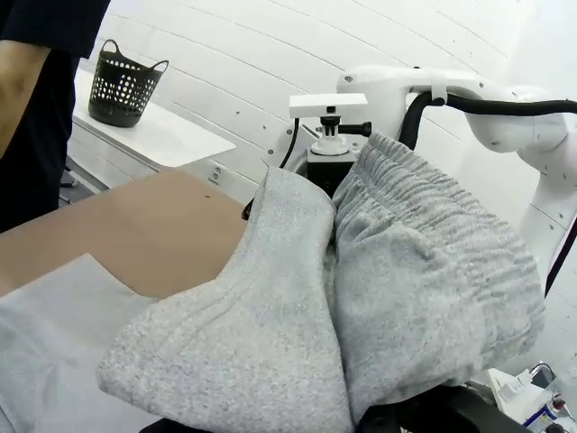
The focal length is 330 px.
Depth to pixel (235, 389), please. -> ~0.08 m
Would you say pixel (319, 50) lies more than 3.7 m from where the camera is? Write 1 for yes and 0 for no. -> 0
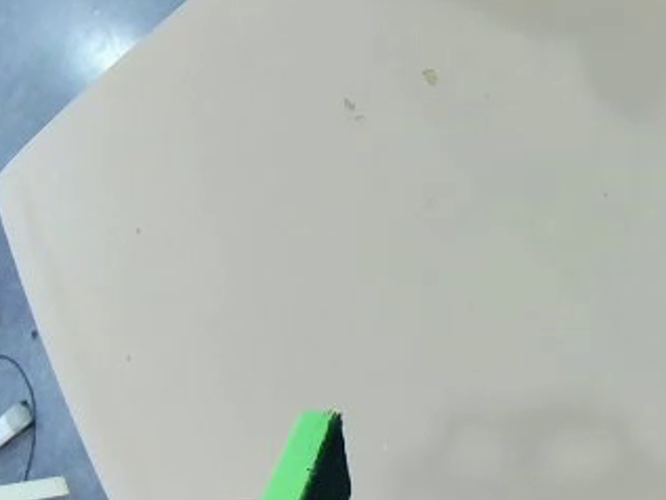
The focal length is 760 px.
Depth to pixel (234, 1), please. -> ~0.56 m
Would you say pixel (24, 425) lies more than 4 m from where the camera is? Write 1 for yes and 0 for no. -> 0
